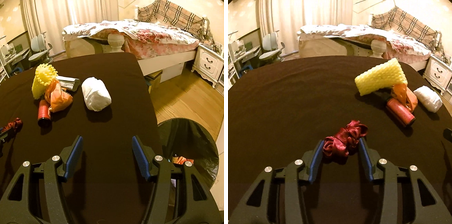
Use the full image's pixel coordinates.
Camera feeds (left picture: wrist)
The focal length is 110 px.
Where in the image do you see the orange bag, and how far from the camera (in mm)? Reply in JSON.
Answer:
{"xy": [58, 96], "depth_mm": 155}

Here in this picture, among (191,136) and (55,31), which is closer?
(191,136)

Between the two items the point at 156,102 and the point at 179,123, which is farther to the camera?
the point at 156,102

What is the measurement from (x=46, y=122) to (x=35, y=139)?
0.113ft

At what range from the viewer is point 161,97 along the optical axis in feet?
3.26

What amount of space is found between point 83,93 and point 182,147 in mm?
346

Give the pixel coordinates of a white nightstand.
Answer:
[209, 65]

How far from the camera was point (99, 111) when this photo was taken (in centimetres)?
16.5

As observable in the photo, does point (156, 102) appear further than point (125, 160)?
Yes

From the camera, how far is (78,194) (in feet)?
0.29

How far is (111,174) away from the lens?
105 mm

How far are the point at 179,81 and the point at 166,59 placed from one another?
0.49 metres

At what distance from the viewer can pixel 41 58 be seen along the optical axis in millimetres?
1708

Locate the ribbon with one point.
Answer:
[13,125]

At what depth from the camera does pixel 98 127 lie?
146 millimetres

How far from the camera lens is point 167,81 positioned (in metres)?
1.16

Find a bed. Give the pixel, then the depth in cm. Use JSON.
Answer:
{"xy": [142, 38], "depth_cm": 53.7}

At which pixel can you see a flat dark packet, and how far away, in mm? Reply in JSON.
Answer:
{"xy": [68, 83], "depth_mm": 195}

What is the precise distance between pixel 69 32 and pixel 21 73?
1222mm

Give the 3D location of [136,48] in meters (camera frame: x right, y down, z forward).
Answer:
(0.158, -0.403, 0.571)

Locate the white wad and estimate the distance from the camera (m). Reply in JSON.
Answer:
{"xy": [96, 96], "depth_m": 0.141}

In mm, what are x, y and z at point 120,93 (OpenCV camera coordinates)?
(16, -34, 188)

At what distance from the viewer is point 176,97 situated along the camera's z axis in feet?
3.23
